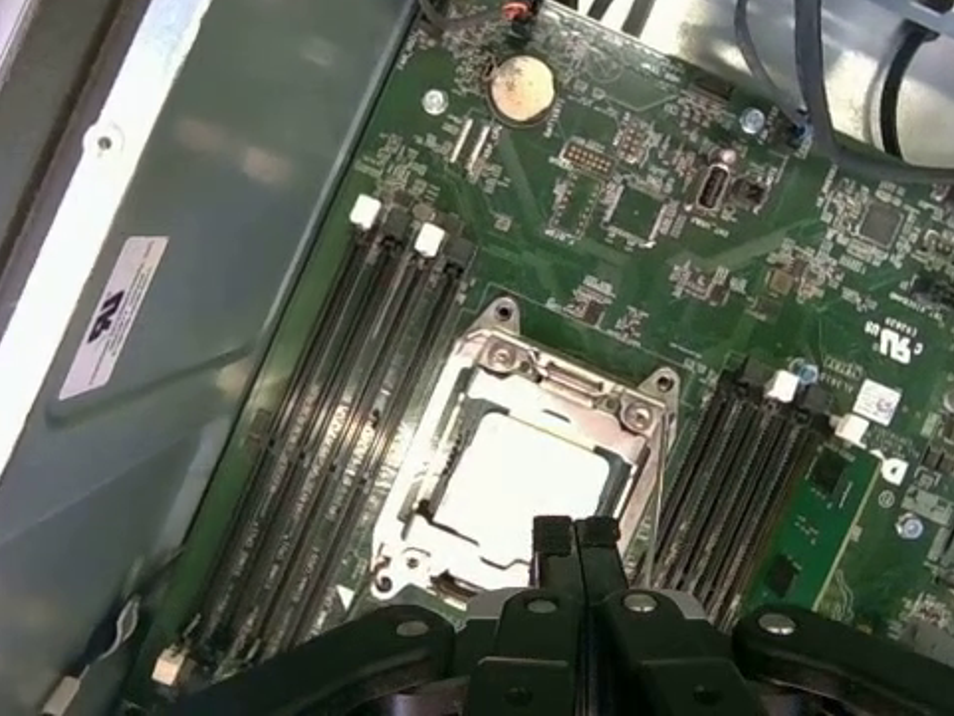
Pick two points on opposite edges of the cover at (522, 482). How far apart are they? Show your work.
Real size ≈ 7.6 cm
Endpoints: (413, 434), (636, 533)
Size in the image = sqrt((636 - 413)^2 + (533 - 434)^2) = 244 px
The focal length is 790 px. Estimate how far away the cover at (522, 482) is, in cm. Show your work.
Distance from the camera = focal length * real size / size in the image = 790 * 7.6 / 244 = 24.6 cm
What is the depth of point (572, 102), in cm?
24.9
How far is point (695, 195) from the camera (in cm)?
24.3
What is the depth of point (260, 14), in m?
0.127
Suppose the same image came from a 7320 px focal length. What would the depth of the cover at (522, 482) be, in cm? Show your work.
Distance from the camera = focal length * real size / size in the image = 7320 * 7.6 / 244 = 228.0 cm
